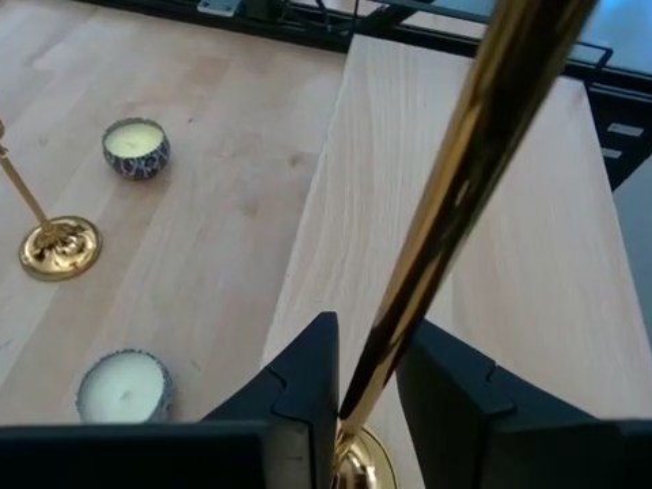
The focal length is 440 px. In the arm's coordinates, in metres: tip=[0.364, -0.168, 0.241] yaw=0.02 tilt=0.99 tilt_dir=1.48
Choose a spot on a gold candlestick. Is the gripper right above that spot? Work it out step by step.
Gold candlestick: at (454, 204)
Going straight down, the gripper lands at: (279, 481)
Gap right in the picture ≈ -0.003 m
Gap up in the picture ≈ -0.012 m, after correcting for the viewing angle (in raw pixels, the point is above the landing spot)
Picture right, in the arm's axes = (cos(yaw), sin(yaw)) = (cos(0.02), sin(0.02)) = (1.000, 0.020)
Picture up, in the arm's axes = (-sin(yaw), cos(yaw)) = (-0.020, 1.000)
Move = gap right · picture right + gap up · picture up = -0.003 · (1.000, 0.020) + (-0.012) · (-0.020, 1.000) = (-0.003, -0.012) m
Goal = tip + move = (0.364, -0.168) + (-0.003, -0.012) = (0.361, -0.180) m
Length of the move = √((-0.003)² + (-0.012)²) = 0.012 m
Lined up (within 0.02 m)? 0.012 < 0.02, so yes
